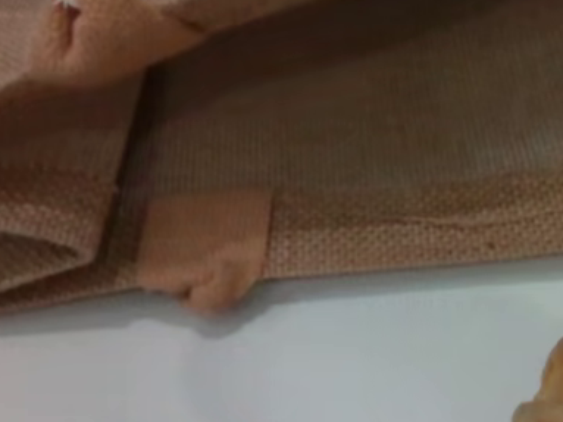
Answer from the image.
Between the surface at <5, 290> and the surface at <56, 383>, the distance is 4 cm.
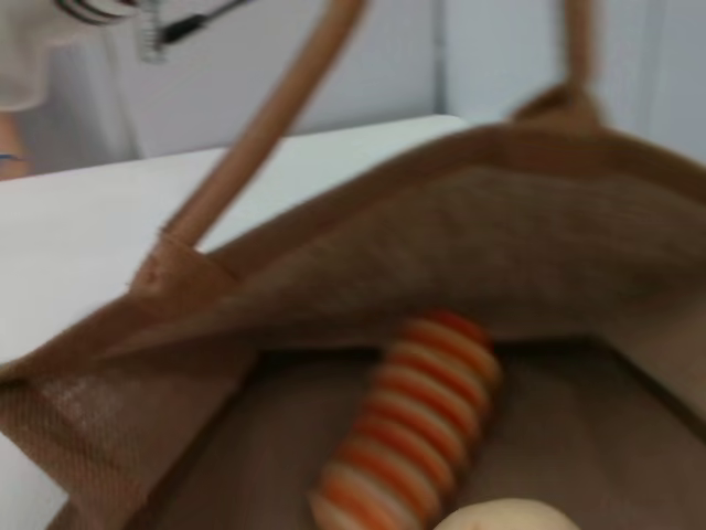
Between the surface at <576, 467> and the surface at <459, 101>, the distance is 61 cm.
